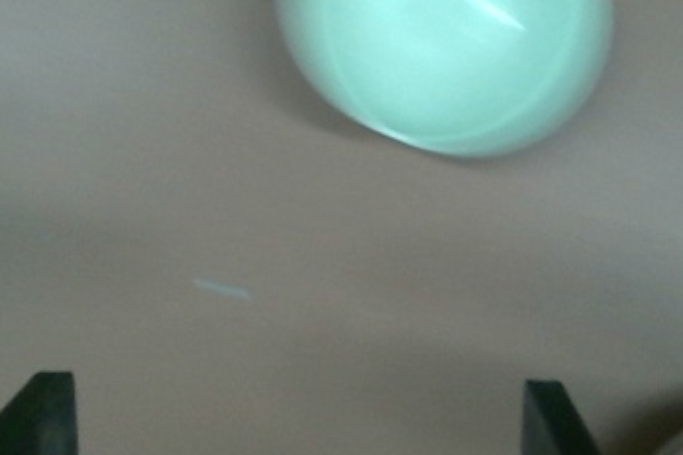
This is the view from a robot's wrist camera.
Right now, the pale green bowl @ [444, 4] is 26.2 cm from the gripper tips.
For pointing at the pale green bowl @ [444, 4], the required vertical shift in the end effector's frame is up.
